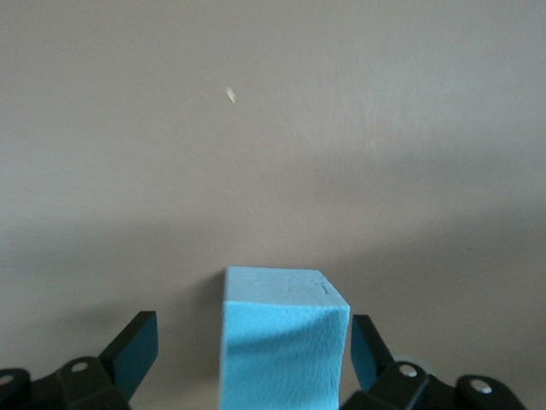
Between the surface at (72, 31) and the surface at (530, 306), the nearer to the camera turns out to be the surface at (72, 31).
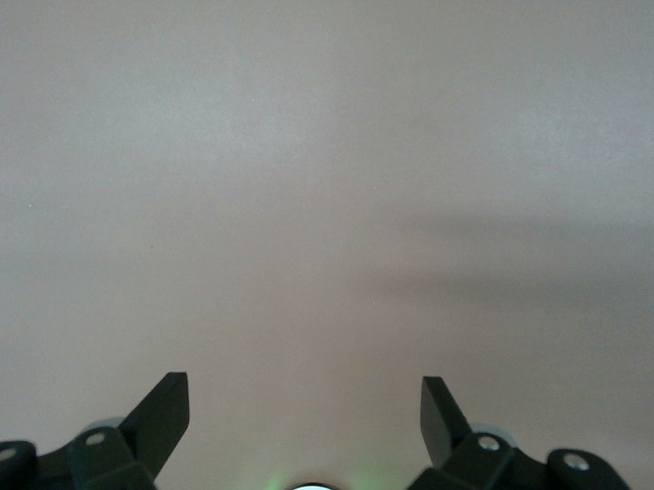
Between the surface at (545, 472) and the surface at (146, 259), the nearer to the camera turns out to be the surface at (545, 472).
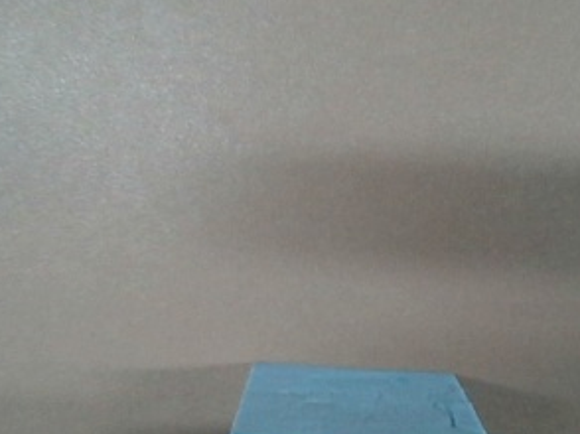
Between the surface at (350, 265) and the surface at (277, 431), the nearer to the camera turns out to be the surface at (277, 431).
